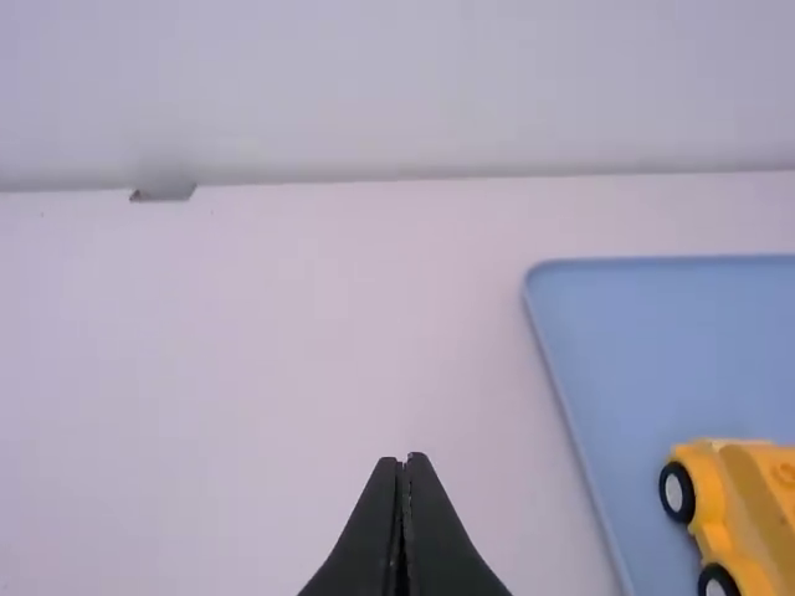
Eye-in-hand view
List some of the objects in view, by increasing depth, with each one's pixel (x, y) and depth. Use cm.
yellow toy car: [735, 498]; 21.0 cm
blue tray: [644, 358]; 32.6 cm

